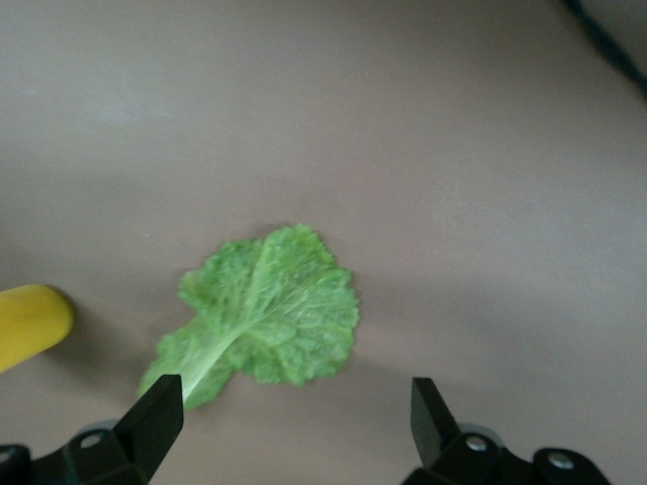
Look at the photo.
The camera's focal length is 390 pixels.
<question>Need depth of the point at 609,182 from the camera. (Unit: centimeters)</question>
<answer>28.5 cm</answer>
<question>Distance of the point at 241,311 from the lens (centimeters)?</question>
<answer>27.1 cm</answer>
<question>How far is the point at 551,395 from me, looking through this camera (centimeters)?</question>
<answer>30.1 cm</answer>
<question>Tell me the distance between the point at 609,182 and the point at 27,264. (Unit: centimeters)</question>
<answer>42.8 cm</answer>
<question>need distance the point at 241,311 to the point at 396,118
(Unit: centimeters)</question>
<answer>17.4 cm</answer>
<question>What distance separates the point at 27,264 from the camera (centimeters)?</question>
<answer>28.0 cm</answer>
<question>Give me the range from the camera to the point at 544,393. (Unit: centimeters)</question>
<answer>30.0 cm</answer>
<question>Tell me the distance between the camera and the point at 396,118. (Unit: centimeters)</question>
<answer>27.6 cm</answer>
